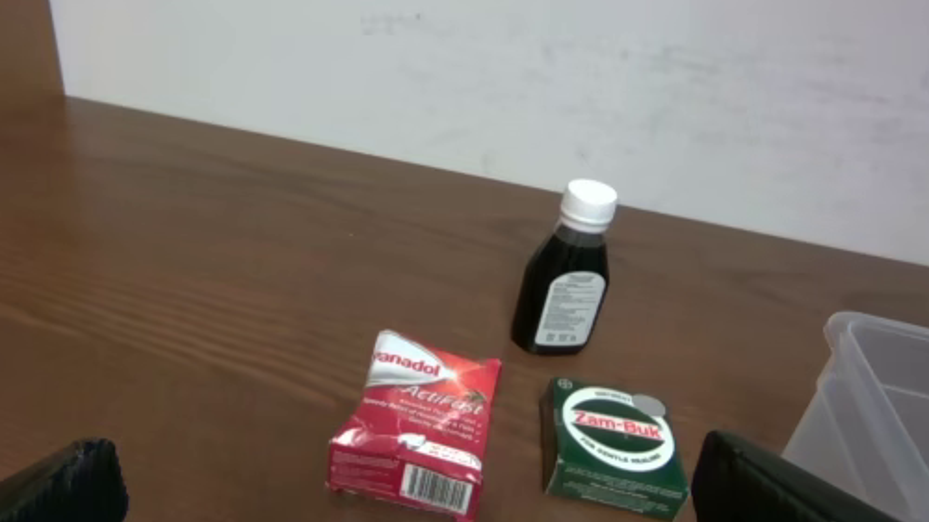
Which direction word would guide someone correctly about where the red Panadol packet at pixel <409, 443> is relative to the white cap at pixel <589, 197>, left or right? left
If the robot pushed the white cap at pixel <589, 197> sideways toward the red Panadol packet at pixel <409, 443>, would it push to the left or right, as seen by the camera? left
